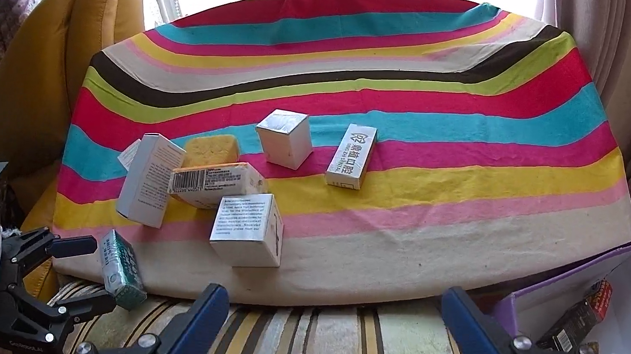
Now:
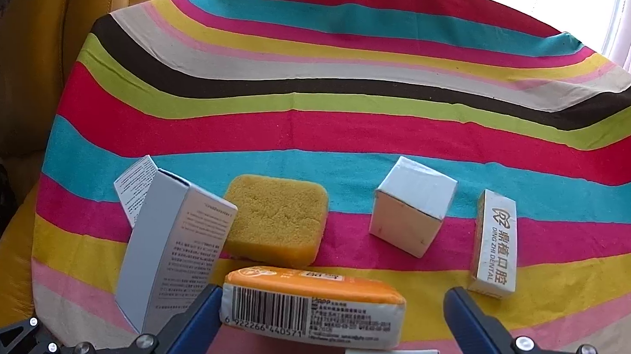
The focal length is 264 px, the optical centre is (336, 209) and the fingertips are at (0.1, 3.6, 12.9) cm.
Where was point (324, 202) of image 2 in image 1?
[232, 142]
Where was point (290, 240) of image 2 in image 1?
[211, 161]
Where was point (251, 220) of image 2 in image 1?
[194, 157]
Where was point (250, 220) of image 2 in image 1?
[193, 157]
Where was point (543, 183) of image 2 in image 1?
[424, 119]
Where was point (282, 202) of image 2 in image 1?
[210, 146]
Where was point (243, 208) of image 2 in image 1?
[190, 153]
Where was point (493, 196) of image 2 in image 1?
[356, 126]
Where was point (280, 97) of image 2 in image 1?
[227, 97]
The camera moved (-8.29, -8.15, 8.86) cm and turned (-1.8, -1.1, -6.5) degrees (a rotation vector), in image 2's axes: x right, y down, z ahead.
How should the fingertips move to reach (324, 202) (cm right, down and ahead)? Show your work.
Match in image 1: (232, 142)
Lens distortion: too large to triangulate
Estimated depth ~ 15.4 cm
Right of the camera = (x - centre x) * depth / focal length = (324 - 336) * 15.4 / 264 = -0.7 cm
Down from the camera = (y - centre y) * depth / focal length = (202 - 209) * 15.4 / 264 = -0.4 cm
Offset = (right, down, depth) - fingertips = (-0.7, -0.4, 15.4) - (0.1, 3.6, 12.9) = (-0.8, -4.0, 2.5) cm
Between the fingers? no
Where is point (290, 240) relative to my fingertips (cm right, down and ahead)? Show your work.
Match in image 1: (211, 161)
Lens distortion: too large to triangulate
Estimated depth ~ 13.9 cm
Right of the camera = (x - centre x) * depth / focal length = (290 - 336) * 13.9 / 264 = -2.4 cm
Down from the camera = (y - centre y) * depth / focal length = (240 - 209) * 13.9 / 264 = 1.6 cm
Offset = (right, down, depth) - fingertips = (-2.4, 1.6, 13.9) - (0.1, 3.6, 12.9) = (-2.5, -2.0, 1.0) cm
Between the fingers? maybe
